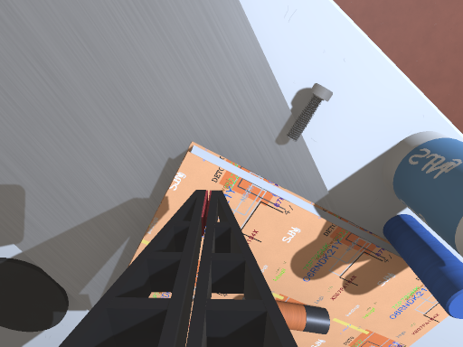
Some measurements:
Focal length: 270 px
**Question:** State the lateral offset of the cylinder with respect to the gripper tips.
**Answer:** Roughly 131 millimetres right.

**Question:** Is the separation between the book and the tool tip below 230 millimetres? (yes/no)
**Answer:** yes

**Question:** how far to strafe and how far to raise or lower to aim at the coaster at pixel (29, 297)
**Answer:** Move the gripper 165 millimetres left and 134 millimetres down.

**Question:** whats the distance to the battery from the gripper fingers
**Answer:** About 136 millimetres from the battery.

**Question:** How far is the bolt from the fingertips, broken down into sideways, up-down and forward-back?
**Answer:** About 56 millimetres right, 28 millimetres up and 53 millimetres forward.

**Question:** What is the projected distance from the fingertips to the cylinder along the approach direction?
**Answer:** 19 millimetres more.

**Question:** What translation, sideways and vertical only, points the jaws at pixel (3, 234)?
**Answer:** 166 millimetres left and 67 millimetres down, roughly.

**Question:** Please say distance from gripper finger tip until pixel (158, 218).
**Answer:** About 68 millimetres from pixel (158, 218).

